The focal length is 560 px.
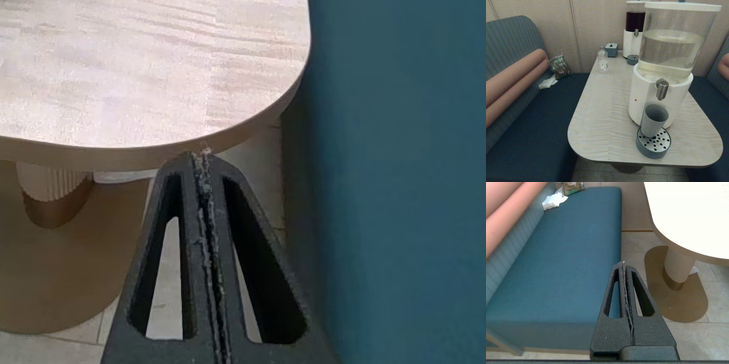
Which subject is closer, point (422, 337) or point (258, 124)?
point (258, 124)

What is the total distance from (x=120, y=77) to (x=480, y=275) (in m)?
0.53

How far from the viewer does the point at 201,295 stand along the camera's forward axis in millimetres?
89

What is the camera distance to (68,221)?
114.2cm

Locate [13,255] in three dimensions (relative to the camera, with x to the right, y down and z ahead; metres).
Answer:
(-0.459, 0.146, 1.065)

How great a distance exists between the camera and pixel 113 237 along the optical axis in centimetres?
114.5

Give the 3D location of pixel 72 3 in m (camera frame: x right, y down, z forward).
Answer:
(-0.125, -0.131, 0.398)

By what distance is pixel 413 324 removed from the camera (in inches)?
25.34

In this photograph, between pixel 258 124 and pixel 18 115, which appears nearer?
pixel 18 115

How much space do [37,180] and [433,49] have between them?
730mm

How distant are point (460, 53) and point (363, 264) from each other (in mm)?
503

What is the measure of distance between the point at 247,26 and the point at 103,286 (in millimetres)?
776

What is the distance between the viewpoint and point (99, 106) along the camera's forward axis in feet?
1.09

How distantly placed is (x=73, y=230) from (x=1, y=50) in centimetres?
82.9

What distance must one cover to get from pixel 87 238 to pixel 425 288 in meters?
0.69

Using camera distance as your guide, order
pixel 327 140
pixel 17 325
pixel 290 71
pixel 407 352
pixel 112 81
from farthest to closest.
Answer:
pixel 17 325
pixel 327 140
pixel 407 352
pixel 290 71
pixel 112 81

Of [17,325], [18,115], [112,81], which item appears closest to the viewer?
[18,115]

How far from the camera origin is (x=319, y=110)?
2.925ft

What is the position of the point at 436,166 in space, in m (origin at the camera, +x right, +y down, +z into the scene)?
(0.255, -0.021, 0.821)

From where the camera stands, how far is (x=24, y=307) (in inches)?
39.47

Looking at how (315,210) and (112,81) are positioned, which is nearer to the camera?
(112,81)

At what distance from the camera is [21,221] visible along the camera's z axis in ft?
3.66

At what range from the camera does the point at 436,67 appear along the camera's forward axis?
0.98 meters
